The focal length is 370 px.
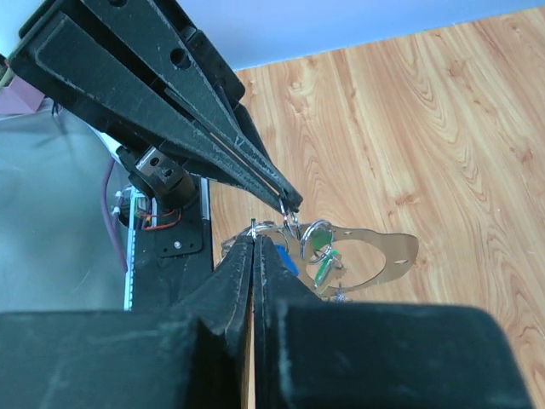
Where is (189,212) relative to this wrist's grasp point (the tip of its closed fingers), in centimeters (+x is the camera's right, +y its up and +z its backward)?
(-11.3, 0.5, -40.2)

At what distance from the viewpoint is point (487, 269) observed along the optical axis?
0.470m

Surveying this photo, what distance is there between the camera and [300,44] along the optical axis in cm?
71.3

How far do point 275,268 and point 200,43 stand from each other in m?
0.130

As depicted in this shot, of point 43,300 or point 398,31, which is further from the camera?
point 398,31

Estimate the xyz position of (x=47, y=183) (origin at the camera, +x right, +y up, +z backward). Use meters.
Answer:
(-0.397, 0.037, -0.619)

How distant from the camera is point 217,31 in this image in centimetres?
67.2

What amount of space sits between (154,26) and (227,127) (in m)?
0.050

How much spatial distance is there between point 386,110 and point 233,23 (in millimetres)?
317

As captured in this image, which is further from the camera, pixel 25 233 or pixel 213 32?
pixel 213 32

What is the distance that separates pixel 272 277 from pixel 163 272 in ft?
1.488

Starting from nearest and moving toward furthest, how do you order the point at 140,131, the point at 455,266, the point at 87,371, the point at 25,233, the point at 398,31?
the point at 87,371
the point at 140,131
the point at 455,266
the point at 25,233
the point at 398,31

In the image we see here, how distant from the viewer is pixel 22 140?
0.675 m

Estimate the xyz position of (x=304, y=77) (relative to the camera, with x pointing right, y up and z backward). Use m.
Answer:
(0.056, 0.228, -0.655)

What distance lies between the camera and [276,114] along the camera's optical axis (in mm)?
624

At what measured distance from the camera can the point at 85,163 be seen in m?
0.628

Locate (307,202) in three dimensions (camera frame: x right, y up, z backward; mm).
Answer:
(51, 3, -542)

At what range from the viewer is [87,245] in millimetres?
553

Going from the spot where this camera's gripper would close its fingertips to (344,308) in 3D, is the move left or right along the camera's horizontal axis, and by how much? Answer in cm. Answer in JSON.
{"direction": "right", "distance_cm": 2.1}

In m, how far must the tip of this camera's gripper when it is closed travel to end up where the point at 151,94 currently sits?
0.074

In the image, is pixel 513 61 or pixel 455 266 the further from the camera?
pixel 513 61

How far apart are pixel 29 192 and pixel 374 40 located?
0.702 metres

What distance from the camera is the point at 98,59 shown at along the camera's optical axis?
0.141m

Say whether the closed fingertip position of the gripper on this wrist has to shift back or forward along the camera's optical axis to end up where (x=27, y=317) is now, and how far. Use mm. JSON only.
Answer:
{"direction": "back", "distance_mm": 116}

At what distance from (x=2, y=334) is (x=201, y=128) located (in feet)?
0.443

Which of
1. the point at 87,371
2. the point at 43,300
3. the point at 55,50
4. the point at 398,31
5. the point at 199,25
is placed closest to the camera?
the point at 87,371

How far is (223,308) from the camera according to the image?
77mm
